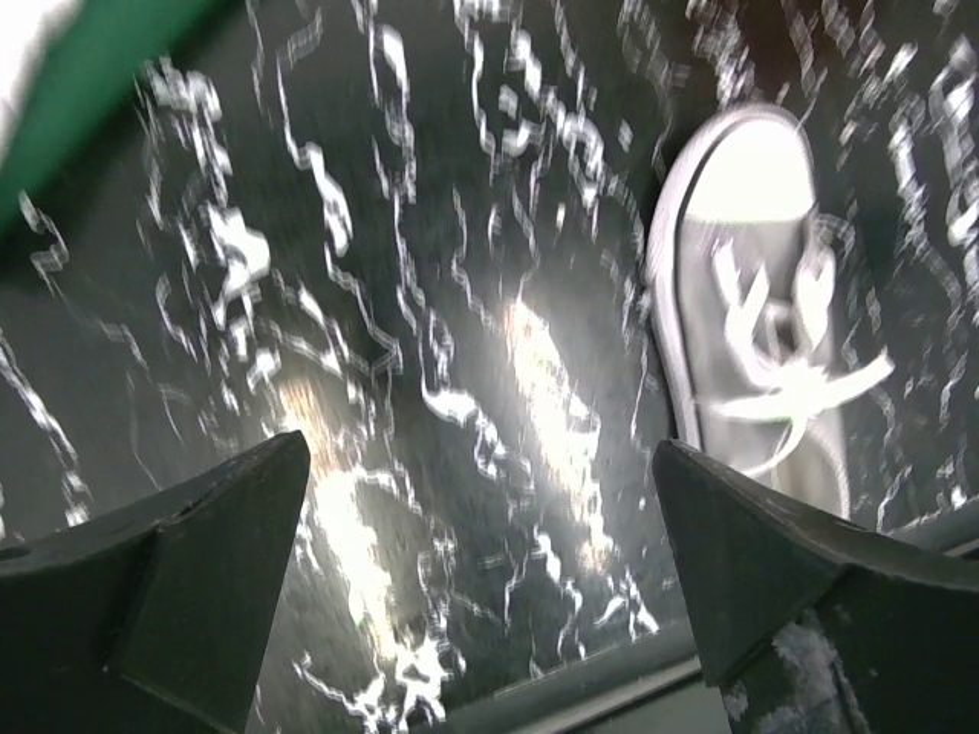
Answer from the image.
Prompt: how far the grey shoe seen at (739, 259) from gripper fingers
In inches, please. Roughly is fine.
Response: 9 in

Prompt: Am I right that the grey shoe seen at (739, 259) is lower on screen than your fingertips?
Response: no

